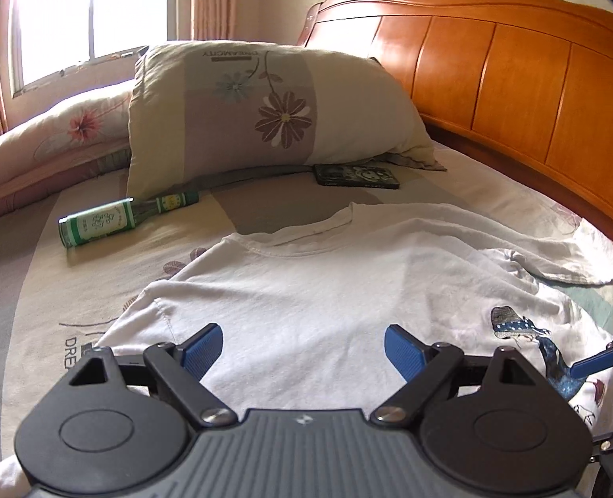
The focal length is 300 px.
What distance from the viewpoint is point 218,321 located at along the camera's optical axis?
276 millimetres

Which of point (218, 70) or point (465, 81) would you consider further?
point (465, 81)

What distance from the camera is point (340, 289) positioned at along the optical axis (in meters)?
0.308

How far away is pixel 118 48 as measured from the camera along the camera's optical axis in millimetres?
1537

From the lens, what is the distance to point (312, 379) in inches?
8.82

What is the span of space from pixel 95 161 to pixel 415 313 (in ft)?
2.397

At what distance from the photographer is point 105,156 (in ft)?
1.854

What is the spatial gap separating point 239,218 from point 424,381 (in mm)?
383

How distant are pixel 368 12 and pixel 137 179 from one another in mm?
1218

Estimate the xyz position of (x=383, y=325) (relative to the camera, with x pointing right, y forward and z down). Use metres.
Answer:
(0.073, 0.266, 0.072)

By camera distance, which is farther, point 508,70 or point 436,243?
point 508,70

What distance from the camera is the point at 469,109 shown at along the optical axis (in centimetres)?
73.3

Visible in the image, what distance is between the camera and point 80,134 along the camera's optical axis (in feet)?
1.554

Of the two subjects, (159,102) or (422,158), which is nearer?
(159,102)

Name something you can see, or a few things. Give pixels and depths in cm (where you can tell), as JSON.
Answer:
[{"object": "folded quilt", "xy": [57, 138]}, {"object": "white long-sleeved T-shirt", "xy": [327, 293], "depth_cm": 30.4}, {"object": "phone", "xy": [357, 175], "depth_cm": 54.9}, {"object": "green glass bottle", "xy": [109, 225]}, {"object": "flowered pillow", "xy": [268, 110], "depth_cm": 47.8}, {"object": "wooden headboard", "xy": [506, 90], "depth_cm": 60.6}]

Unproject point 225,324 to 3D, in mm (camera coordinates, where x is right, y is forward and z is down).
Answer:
(-78, 272, 73)

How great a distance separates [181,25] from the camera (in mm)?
1646

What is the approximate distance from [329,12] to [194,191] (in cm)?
139.0
